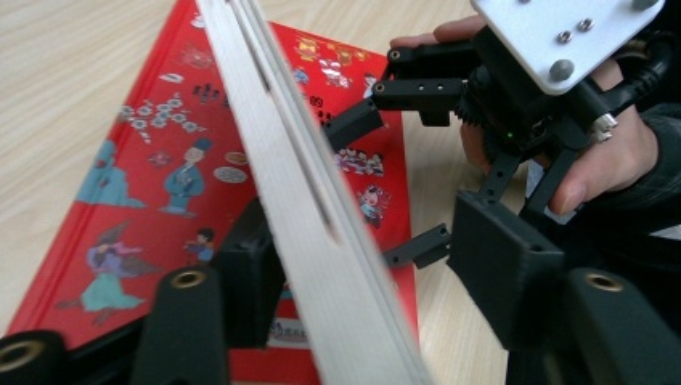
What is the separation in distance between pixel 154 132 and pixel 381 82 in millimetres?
130

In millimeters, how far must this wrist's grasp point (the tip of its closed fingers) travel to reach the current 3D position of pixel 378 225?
94

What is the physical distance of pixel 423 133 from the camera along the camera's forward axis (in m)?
0.273

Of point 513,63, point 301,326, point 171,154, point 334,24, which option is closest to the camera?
point 513,63

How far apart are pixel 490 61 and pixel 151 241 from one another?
171mm

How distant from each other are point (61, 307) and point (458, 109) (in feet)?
0.675

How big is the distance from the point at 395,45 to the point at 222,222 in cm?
14.1

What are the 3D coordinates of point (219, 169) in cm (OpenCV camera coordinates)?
(-6.6, -1.2, 19.1)

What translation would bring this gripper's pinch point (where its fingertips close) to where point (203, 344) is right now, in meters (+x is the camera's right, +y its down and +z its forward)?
(-0.030, 0.015, -0.062)

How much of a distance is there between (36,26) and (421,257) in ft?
0.884

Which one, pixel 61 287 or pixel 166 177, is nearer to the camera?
pixel 61 287

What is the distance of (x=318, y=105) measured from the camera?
23.8cm

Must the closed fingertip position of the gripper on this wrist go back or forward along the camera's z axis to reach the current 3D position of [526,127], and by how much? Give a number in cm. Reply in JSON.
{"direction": "forward", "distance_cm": 4.5}

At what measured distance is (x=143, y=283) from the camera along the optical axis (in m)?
0.152

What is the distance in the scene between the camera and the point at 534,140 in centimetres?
15.9

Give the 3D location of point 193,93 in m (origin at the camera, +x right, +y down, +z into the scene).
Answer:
(-0.089, -0.060, 0.211)

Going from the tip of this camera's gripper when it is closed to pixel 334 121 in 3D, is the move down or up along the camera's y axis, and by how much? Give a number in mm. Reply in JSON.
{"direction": "up", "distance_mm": 48}

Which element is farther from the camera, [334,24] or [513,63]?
[334,24]

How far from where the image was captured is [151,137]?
188 mm

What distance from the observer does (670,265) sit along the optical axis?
31.2 centimetres

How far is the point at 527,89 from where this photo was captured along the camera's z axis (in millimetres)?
137

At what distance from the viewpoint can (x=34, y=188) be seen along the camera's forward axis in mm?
168

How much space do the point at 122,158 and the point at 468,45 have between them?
0.190 meters

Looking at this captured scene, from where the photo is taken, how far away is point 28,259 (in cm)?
15.3

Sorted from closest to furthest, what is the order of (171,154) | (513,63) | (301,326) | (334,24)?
(513,63)
(301,326)
(171,154)
(334,24)

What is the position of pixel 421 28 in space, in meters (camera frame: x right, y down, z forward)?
(0.085, -0.168, 0.355)

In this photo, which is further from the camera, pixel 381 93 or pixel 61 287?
pixel 381 93
